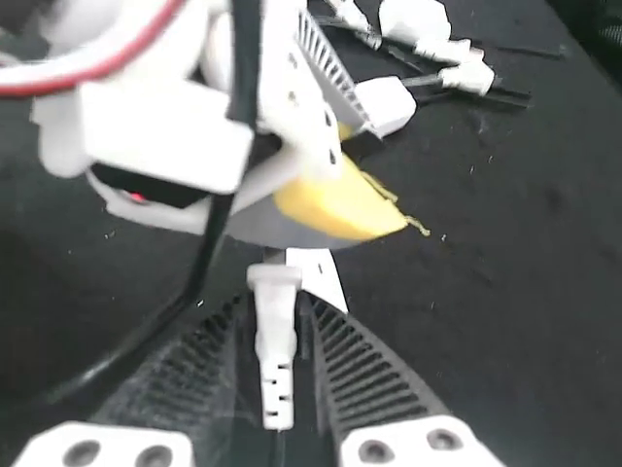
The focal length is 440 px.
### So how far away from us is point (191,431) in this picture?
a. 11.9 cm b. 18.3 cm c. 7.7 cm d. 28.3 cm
c

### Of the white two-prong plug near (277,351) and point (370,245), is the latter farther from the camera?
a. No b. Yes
b

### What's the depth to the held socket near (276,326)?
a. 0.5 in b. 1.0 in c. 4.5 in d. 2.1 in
c

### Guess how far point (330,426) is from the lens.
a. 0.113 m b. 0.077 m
b

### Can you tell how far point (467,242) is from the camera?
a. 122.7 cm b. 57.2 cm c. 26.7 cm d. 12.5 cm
c

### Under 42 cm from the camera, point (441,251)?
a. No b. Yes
b

